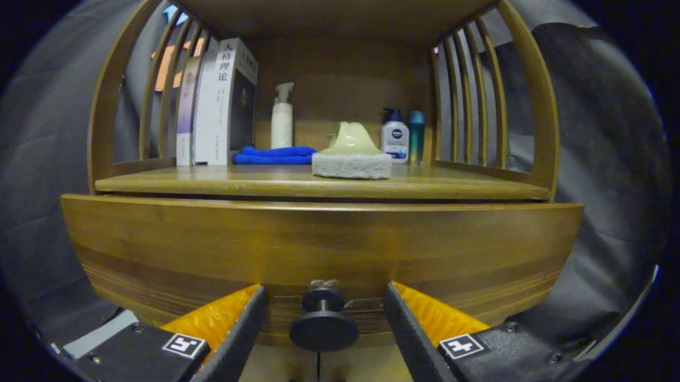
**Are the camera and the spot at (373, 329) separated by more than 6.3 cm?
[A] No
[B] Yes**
B

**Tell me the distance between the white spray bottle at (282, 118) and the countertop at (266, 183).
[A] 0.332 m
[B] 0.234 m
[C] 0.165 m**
A

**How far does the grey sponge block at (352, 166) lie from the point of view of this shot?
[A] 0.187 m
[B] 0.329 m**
A

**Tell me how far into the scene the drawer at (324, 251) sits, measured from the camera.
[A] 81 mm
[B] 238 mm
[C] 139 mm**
C

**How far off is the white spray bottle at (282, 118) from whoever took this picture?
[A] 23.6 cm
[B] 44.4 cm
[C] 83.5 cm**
B

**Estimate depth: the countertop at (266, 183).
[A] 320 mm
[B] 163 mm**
B

